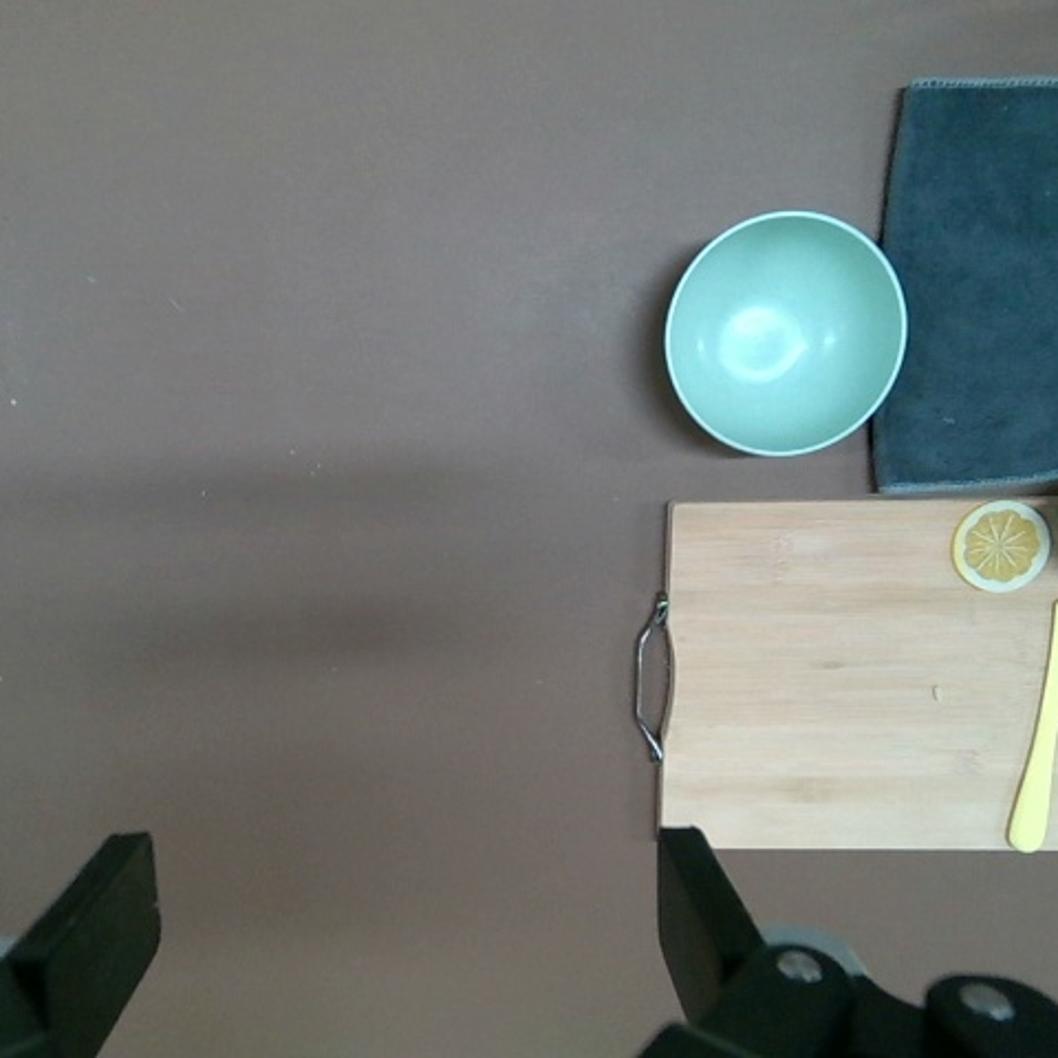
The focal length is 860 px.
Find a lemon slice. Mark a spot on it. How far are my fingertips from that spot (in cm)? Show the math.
Where the fingertips would meet: pixel (409, 843), depth ≈ 16.4 cm
Lemon slice: pixel (1001, 538), depth ≈ 52.6 cm
Ahead = object depth - fingertip depth = 52.6 - 16.4 = 36.2 cm
Right of the fingertips ≈ 34.4 cm
Down from the fingertips ≈ -5.6 cm
Total distance = √(ahead² + right² + down²) = √(36.2² + 34.4² + (-5.6)²) = 50.3 cm
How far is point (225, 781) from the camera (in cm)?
58.3
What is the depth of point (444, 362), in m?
0.530
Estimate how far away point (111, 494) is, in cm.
55.2
